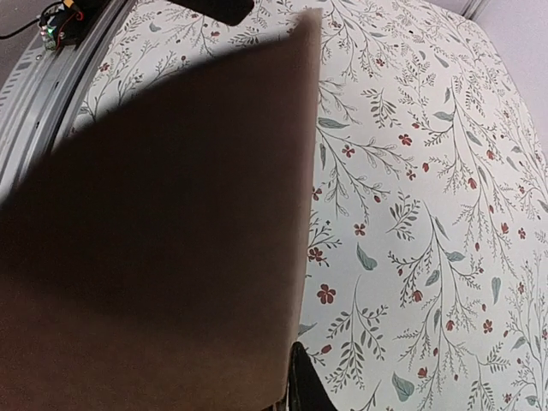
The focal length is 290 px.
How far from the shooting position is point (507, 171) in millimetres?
324

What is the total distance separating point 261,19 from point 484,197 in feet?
1.248

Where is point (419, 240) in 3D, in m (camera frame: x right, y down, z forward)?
(0.146, 0.037, 0.269)

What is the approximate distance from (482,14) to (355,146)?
585mm

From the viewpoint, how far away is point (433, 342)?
0.769 ft

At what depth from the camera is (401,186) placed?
0.288m

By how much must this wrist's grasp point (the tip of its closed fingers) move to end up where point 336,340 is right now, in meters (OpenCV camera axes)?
(0.051, 0.064, 0.135)

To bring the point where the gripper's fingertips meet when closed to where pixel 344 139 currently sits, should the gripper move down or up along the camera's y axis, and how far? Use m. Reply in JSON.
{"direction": "up", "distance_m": 0.121}

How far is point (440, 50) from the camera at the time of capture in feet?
1.295

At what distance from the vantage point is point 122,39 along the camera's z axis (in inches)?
12.48

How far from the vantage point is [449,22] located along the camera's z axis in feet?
1.466

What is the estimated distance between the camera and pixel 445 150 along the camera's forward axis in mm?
315

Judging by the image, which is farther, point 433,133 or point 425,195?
point 433,133

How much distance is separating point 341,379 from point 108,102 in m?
0.368

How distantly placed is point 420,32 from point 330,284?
450 millimetres

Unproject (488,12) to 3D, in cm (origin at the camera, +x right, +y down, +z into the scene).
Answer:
(49.3, -44.3, 44.7)

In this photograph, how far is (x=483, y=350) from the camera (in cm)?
23.5

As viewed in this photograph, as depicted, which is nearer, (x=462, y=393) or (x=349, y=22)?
(x=462, y=393)

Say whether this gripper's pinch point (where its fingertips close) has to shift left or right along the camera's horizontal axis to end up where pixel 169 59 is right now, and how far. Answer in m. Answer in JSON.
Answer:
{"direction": "left", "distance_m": 0.130}

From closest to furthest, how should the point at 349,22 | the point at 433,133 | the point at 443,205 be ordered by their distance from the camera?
the point at 443,205
the point at 433,133
the point at 349,22

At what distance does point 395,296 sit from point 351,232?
7.4 cm

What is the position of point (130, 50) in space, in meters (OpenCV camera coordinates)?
(-0.187, -0.198, 0.310)

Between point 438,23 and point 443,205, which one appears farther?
point 438,23

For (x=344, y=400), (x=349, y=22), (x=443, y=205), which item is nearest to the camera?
(x=344, y=400)

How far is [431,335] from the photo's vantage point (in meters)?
0.237

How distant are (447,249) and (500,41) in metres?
0.531

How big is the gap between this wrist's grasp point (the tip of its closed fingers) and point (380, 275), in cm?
18.6
